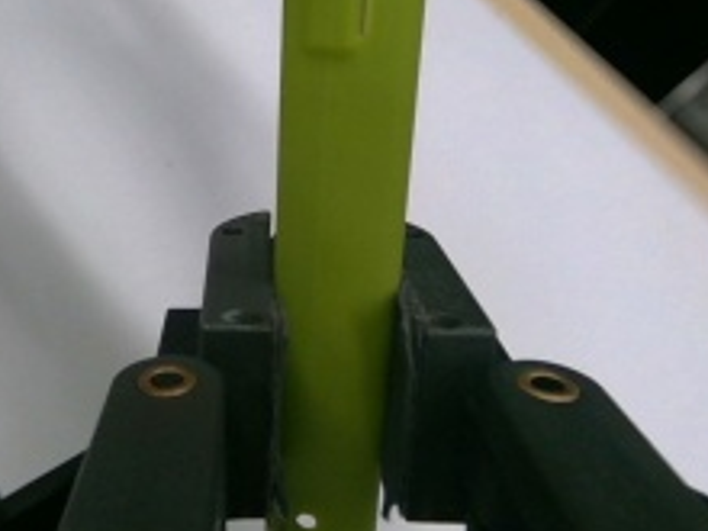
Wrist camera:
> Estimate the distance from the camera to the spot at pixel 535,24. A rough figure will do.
I'd estimate 45 cm.
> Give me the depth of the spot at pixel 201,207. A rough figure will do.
Approximately 21 cm.
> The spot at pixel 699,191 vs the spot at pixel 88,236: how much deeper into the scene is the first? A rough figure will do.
The gap is 25 cm.
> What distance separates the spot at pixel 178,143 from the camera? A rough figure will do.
Roughly 22 cm.
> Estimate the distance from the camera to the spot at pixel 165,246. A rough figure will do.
Looks like 20 cm.
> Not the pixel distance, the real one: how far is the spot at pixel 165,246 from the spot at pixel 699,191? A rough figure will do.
Somewhere around 35 cm.
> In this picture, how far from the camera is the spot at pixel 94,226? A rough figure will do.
Maybe 19 cm.
